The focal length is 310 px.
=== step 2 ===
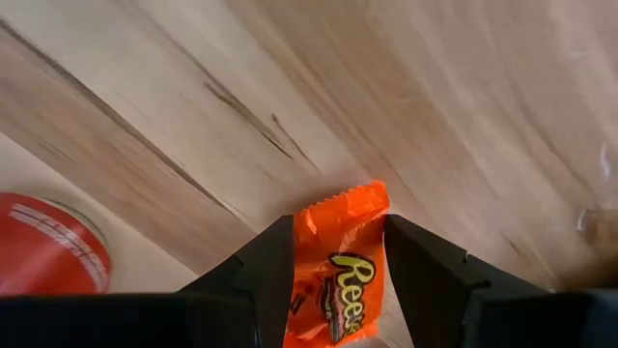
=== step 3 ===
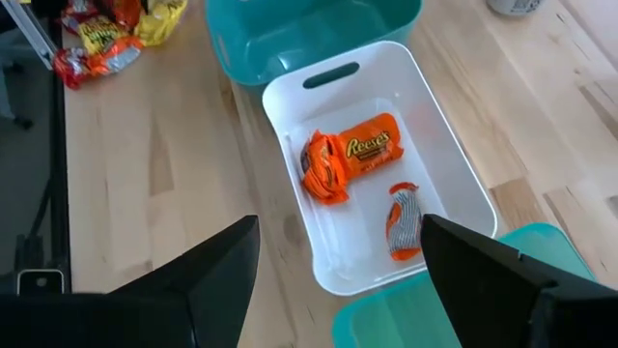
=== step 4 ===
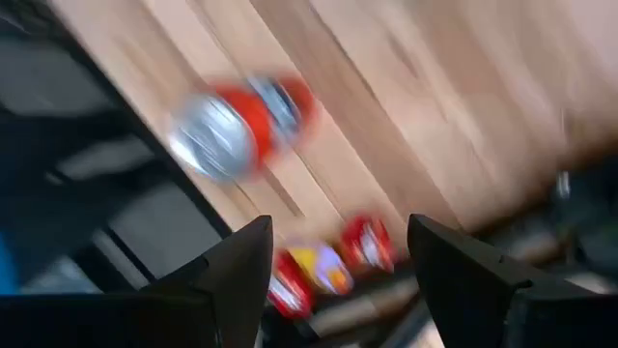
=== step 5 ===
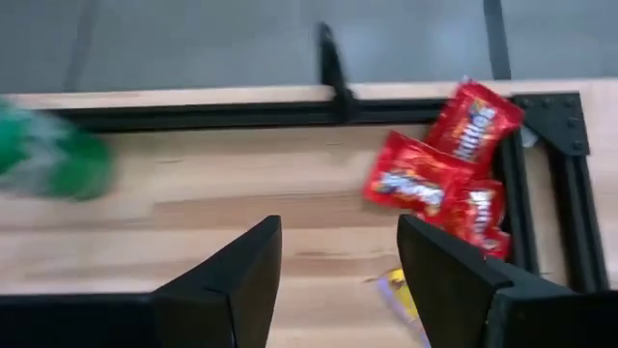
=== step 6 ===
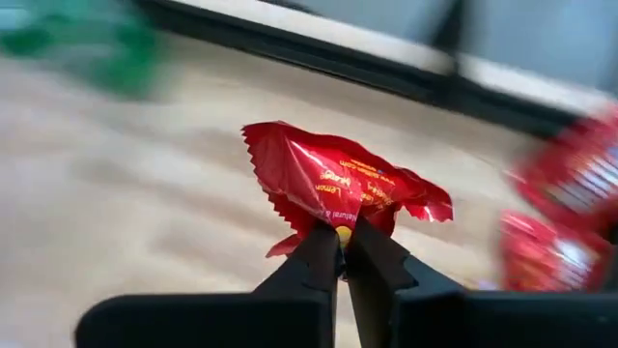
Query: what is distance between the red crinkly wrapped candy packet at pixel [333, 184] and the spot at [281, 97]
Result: approx 17.4cm
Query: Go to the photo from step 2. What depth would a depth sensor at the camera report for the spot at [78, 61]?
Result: Somewhere near 10.1cm.
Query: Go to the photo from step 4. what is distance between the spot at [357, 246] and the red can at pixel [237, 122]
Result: 18.2cm or so.
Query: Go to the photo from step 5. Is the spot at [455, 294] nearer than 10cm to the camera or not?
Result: yes
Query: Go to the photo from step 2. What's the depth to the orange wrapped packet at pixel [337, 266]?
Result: Its depth is about 10.4cm.
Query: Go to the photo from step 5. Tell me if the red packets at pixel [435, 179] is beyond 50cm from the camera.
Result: no
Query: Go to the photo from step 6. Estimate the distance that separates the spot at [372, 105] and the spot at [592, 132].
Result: About 15.0cm.
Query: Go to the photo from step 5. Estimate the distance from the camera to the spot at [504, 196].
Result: That's 27.8cm.
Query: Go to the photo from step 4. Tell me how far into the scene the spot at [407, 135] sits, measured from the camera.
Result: Estimated at 27.6cm.
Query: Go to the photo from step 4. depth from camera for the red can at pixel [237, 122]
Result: Close to 18.1cm.
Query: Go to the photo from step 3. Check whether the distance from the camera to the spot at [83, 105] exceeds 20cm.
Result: yes
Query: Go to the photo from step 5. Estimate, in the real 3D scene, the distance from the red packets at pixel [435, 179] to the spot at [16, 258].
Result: Roughly 39.2cm.
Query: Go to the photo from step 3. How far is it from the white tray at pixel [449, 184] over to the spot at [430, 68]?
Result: roughly 15.5cm
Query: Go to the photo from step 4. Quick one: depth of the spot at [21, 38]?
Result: Looks like 31.2cm.
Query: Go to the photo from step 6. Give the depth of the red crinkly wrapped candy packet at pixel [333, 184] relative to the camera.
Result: Around 9.8cm.
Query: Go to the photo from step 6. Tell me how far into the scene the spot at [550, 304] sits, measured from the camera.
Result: It's 3.5cm away.
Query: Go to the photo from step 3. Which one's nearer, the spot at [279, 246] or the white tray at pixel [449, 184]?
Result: The white tray at pixel [449, 184], it seems.
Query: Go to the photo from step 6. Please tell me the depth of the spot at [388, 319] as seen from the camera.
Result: 6.1cm, roughly.
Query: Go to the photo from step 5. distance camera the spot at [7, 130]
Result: Estimated at 19.9cm.
